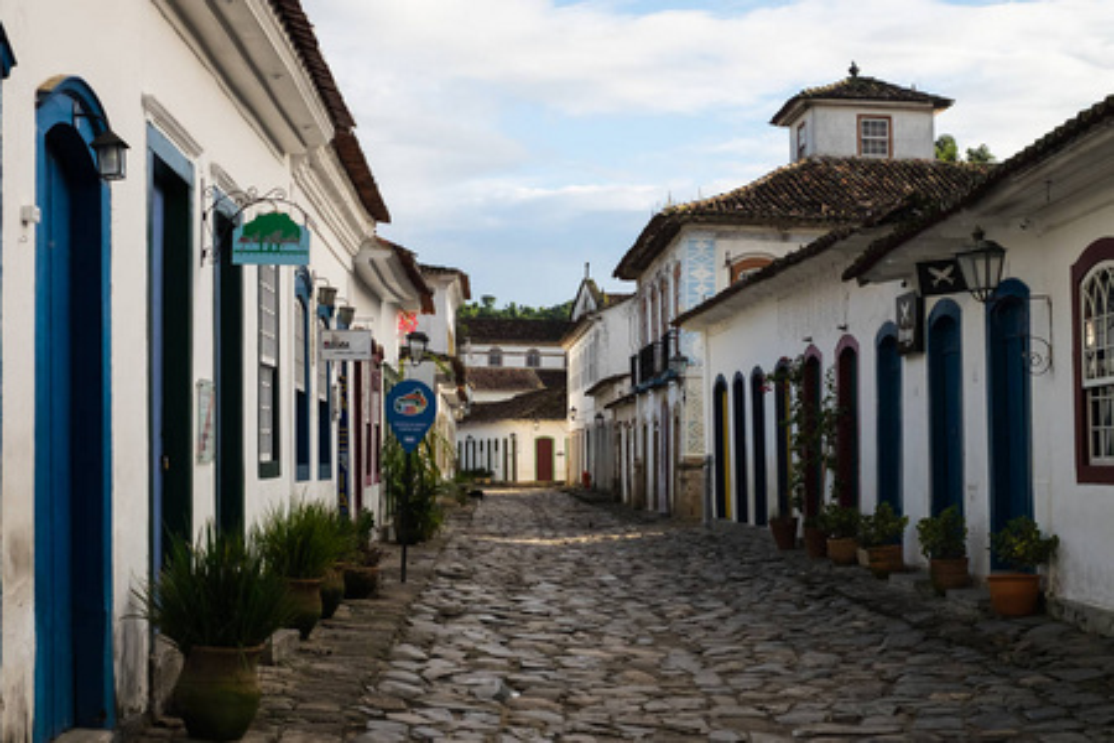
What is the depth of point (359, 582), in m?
11.367
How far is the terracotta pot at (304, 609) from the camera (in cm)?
864.8
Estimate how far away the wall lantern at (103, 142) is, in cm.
543.0
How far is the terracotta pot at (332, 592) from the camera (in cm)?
978.9
